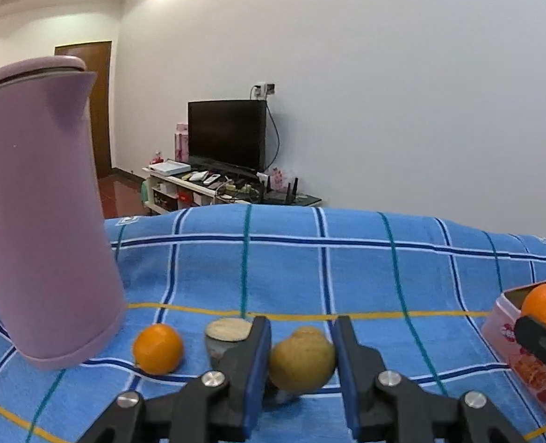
Prompt: Depth of the spot at column 378, row 208 from the viewer in meters? Leave out the unit.
Response: 1.41

Prompt: Depth of the spot at column 121, row 158 from the viewer in meters? Leave out the unit.
Response: 3.66

Prompt: Depth of the spot at column 447, row 105 from the viewer in meters? Leave out the unit.
Response: 1.04

Prompt: Depth of the spot at column 247, row 167 from the viewer in meters? Leave out the unit.
Response: 1.78

